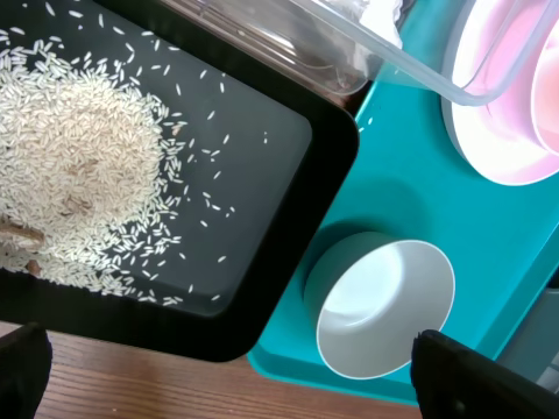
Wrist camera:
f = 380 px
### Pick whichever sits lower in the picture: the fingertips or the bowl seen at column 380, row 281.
The fingertips.

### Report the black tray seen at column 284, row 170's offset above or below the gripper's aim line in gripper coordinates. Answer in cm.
Down by 2.2 centimeters.

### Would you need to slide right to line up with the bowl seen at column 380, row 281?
Yes.

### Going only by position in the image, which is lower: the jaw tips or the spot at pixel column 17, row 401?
The spot at pixel column 17, row 401.

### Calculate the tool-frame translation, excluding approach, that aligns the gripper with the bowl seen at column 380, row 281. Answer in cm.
Right by 12.8 centimeters / down by 12.8 centimeters.

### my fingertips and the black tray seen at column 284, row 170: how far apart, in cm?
About 19.1 centimeters.

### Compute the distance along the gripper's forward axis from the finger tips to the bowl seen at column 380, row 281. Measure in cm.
About 19.8 centimeters.

